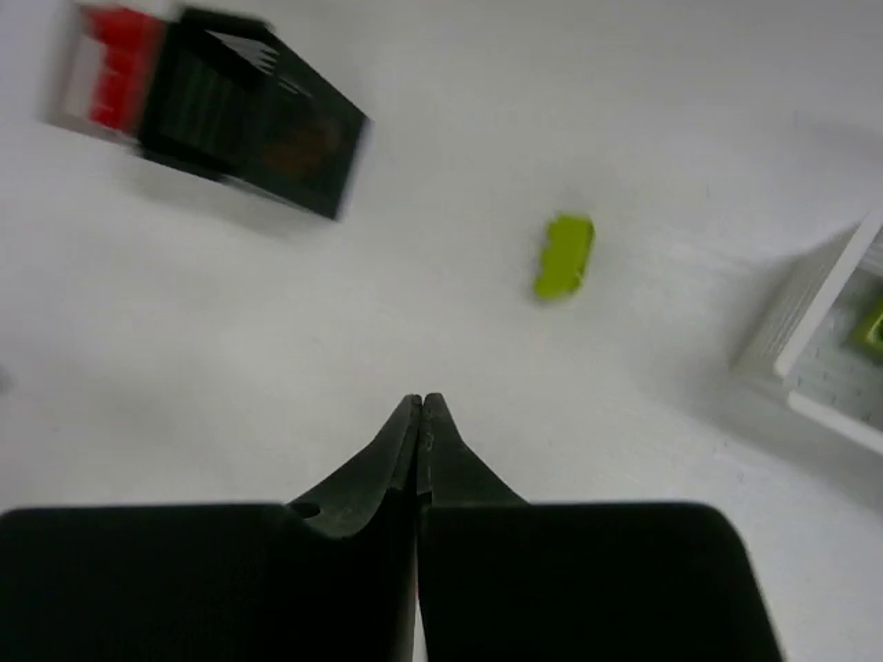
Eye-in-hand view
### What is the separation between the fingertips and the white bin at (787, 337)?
149 millimetres

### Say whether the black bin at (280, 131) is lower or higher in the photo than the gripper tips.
higher

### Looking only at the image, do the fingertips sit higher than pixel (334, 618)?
yep

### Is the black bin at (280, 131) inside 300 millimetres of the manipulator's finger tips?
yep

